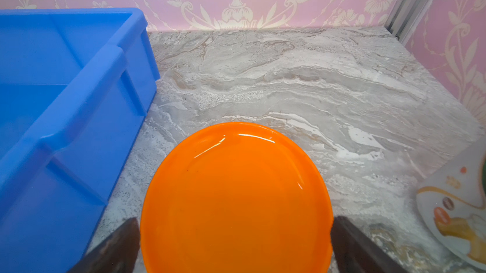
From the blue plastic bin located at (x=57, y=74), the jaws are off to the right as seen in the photo.
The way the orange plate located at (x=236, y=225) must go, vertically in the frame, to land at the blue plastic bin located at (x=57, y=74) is up.
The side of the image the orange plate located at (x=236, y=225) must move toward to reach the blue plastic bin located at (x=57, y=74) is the left.
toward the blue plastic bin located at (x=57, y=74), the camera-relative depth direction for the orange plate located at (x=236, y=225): farther
